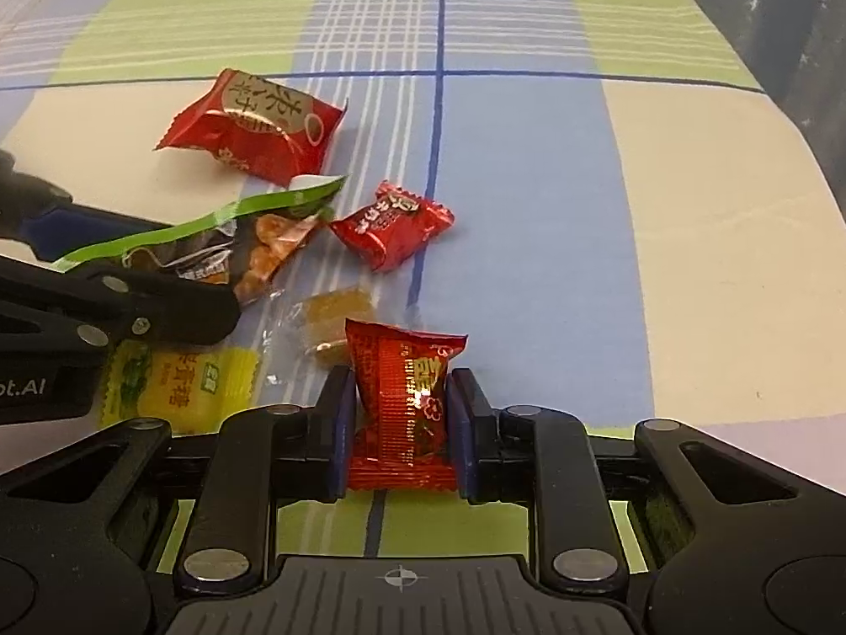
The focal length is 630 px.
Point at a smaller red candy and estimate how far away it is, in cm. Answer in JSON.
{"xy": [393, 226], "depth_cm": 20.5}
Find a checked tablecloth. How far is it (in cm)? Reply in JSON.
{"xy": [654, 197], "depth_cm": 23.1}
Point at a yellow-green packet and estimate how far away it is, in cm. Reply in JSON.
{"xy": [183, 378], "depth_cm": 17.3}
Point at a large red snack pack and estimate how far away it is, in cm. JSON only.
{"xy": [254, 130], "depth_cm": 22.9}
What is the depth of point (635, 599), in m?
0.053
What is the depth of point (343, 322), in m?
0.186
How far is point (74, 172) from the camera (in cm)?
25.6
